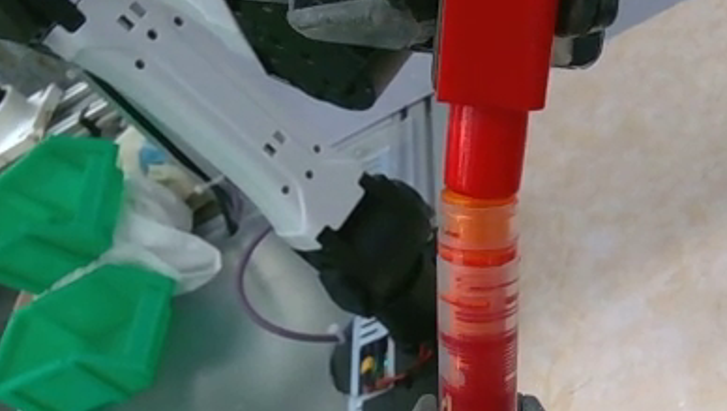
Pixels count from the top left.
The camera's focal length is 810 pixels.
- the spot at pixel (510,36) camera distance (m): 0.082
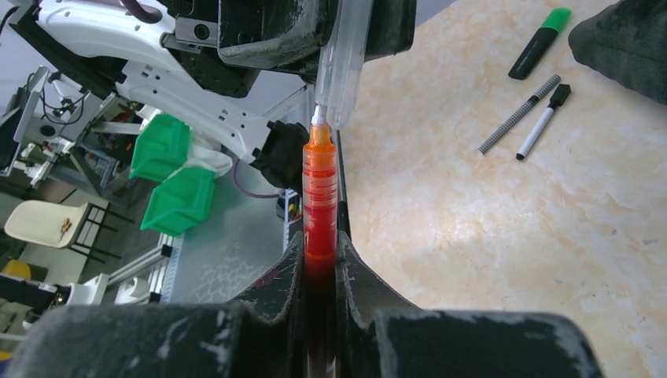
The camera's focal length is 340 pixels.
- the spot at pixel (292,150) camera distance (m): 0.507
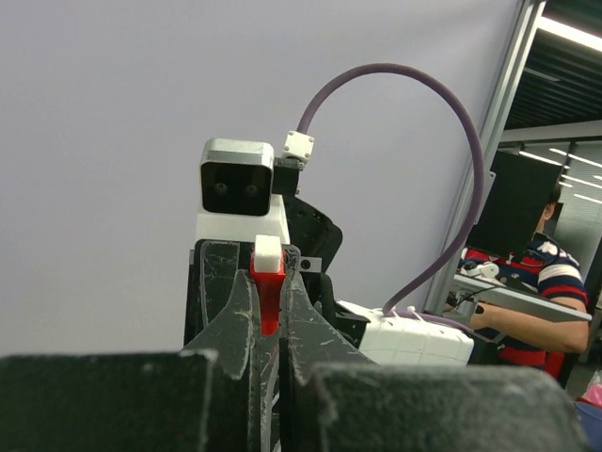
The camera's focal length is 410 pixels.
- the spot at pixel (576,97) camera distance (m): 3.647
